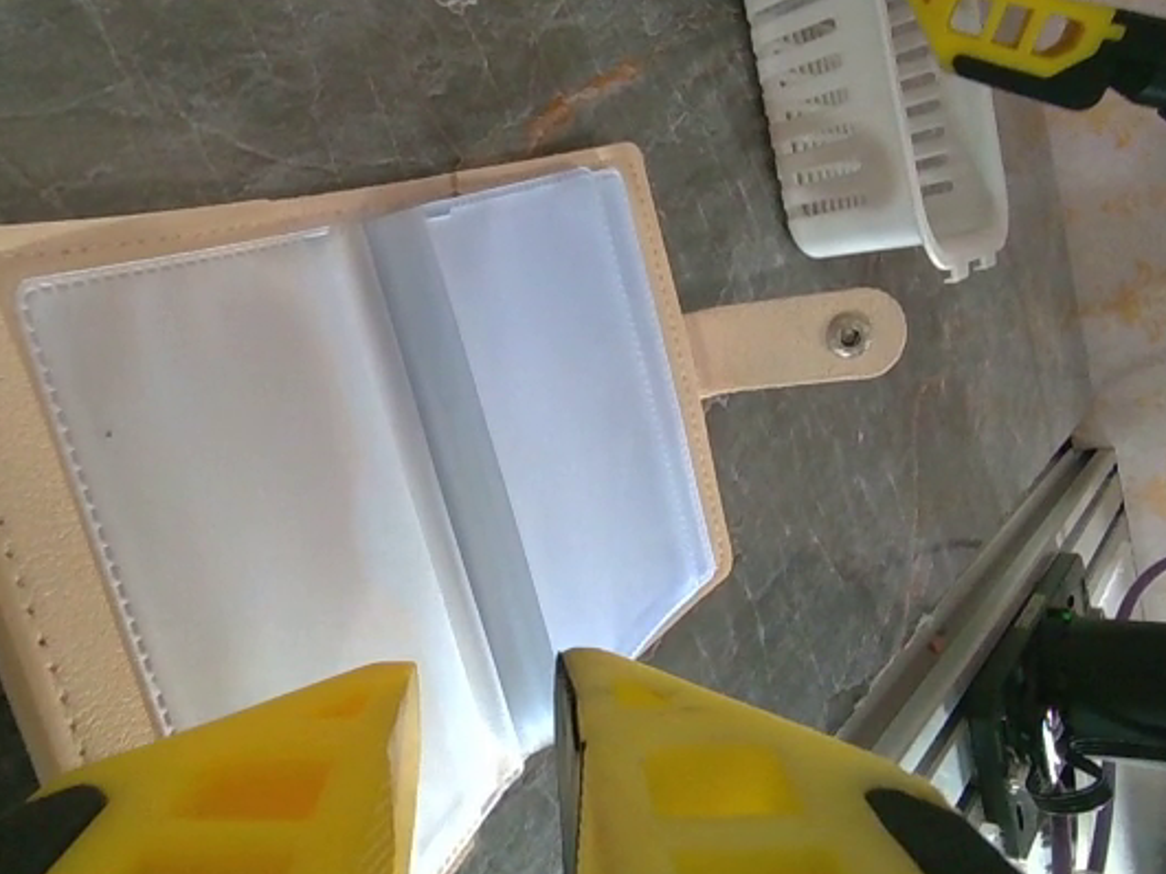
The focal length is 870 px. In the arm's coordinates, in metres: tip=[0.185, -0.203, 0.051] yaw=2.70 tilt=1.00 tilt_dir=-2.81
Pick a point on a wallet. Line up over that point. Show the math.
Wallet: at (334, 420)
Spot straight below the gripper: (305, 666)
Offset right in the picture ≈ 0.004 m
Offset up in the picture ≈ 0.034 m
Picture right, in the arm's axes = (cos(yaw), sin(yaw)) = (cos(2.70), sin(2.70)) = (-0.904, 0.427)
Picture up, in the arm's axes = (-sin(yaw), cos(yaw)) = (-0.427, -0.904)
Move = offset right × picture right + offset up × picture up = 0.004 × (-0.904, 0.427) + 0.034 × (-0.427, -0.904) = (-0.018, -0.029) m
Target = tip + move = (0.185, -0.203) + (-0.018, -0.029) = (0.167, -0.232) m
Length of the move = √((-0.018)² + (-0.029)²) = 0.034 m
Already lined up (within 0.02 m)? 0.034 ≥ 0.02, so no
